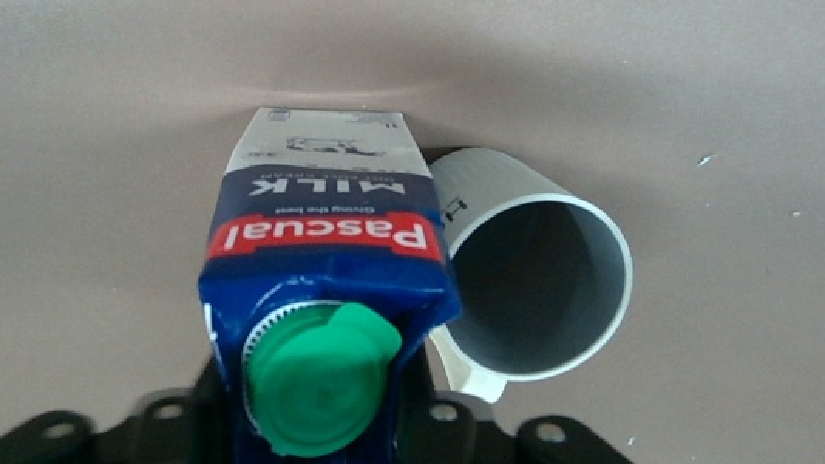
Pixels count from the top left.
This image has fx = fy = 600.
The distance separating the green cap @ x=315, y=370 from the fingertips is 0.048 m.
